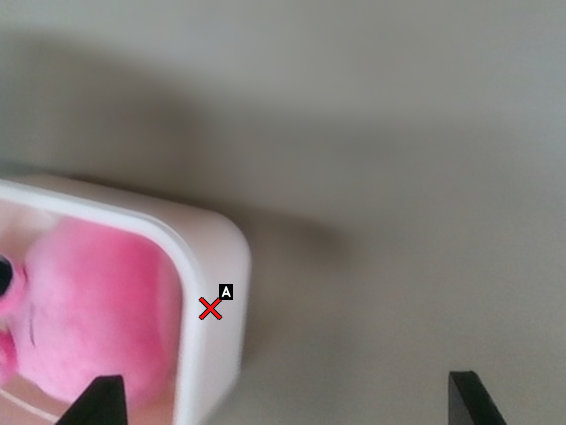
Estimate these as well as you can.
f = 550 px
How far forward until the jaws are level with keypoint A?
25.9 centimeters.

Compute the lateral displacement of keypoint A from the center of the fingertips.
7.6 centimeters left.

